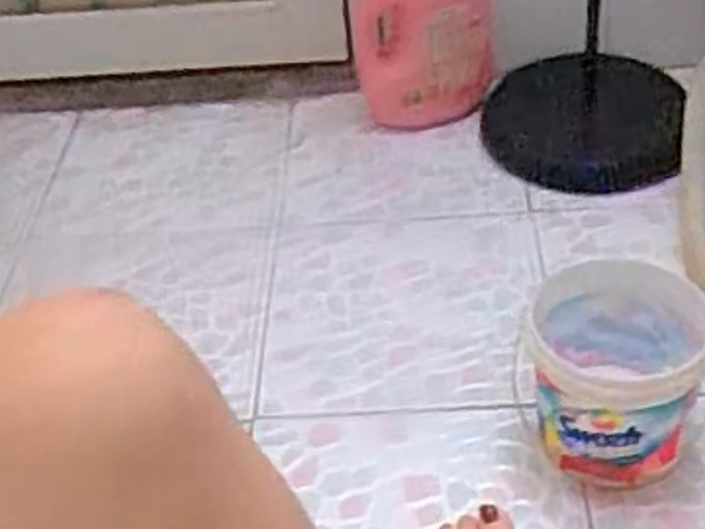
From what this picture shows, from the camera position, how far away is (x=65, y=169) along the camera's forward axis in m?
1.290

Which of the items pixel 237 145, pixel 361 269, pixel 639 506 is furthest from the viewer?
pixel 237 145

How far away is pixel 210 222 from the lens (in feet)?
4.015

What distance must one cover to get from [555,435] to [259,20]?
0.632 m

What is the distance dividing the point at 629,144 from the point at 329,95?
0.364 m

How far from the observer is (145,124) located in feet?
4.384

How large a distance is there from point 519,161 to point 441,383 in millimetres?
344

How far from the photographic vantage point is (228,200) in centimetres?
124.2

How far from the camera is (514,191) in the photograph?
1.226 m

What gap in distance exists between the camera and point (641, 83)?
4.258ft

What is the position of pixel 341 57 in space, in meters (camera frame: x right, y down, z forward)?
(-0.013, -0.250, 1.310)

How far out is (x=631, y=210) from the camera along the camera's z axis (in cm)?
119.0

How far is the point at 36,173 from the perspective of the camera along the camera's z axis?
1275mm

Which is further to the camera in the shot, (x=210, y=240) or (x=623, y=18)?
(x=623, y=18)

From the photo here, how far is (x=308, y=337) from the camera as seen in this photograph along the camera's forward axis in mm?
1087

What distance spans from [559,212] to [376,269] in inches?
8.53

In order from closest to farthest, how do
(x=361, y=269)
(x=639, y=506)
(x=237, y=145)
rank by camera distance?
(x=639, y=506) < (x=361, y=269) < (x=237, y=145)

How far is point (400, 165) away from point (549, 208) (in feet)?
0.584

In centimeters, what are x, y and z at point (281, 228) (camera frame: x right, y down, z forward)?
(-7.8, -4.0, 120.4)

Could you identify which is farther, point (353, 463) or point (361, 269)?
point (361, 269)

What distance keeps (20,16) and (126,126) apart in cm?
17.7

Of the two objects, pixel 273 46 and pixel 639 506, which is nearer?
pixel 639 506

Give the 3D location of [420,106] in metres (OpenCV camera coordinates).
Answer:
(0.080, -0.188, 1.290)
